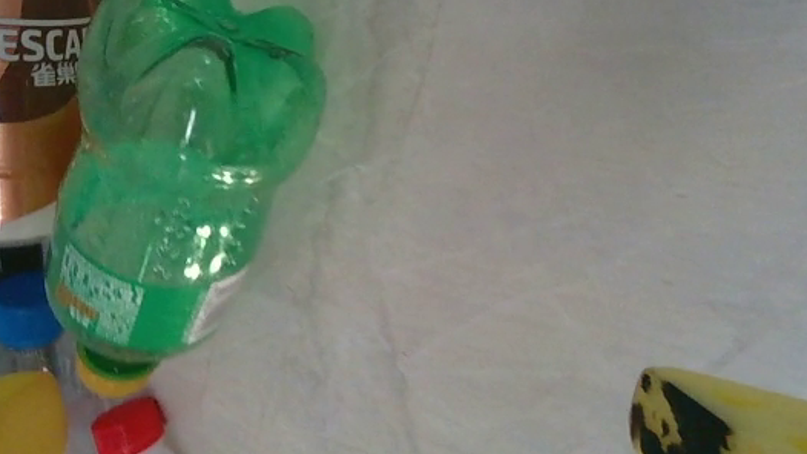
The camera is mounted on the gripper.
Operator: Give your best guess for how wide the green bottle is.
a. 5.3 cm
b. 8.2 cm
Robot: a
